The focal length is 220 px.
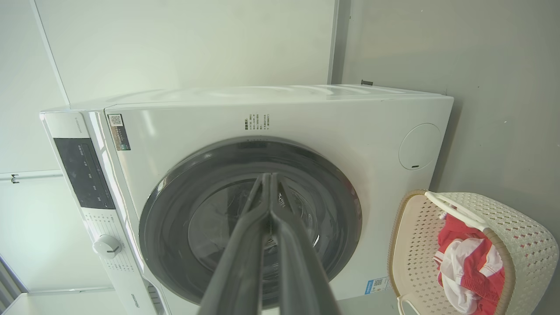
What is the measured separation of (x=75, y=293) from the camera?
1439mm

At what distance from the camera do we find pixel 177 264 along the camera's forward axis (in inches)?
19.87

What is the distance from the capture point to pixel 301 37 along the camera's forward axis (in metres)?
0.98

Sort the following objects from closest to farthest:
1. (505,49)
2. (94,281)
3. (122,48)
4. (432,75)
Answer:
(505,49) < (432,75) < (122,48) < (94,281)

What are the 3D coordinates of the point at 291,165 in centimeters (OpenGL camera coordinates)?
(2.4, 2.0, -44.7)

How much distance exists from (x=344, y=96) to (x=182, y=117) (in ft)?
1.04

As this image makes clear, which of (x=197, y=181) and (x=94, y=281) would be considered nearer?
(x=197, y=181)

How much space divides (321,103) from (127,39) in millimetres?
968

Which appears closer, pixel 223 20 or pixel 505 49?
pixel 505 49

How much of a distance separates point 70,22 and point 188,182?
1014mm

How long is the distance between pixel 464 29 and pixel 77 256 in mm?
2195

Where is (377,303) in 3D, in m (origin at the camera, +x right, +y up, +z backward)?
(0.436, -0.573, -0.937)

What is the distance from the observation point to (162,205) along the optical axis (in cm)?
43.2

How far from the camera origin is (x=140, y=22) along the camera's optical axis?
0.86 meters

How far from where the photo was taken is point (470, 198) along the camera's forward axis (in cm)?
38.3

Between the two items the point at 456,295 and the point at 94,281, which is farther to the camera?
the point at 94,281

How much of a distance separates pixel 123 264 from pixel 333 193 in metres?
0.57

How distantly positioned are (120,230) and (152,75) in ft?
2.51

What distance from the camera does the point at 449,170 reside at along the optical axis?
51.2 cm

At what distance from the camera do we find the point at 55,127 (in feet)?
1.38

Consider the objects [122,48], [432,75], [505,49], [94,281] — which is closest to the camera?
[505,49]

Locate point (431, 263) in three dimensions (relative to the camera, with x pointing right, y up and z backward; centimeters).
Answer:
(37.9, -22.2, -52.3)

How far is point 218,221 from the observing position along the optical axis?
1.748ft
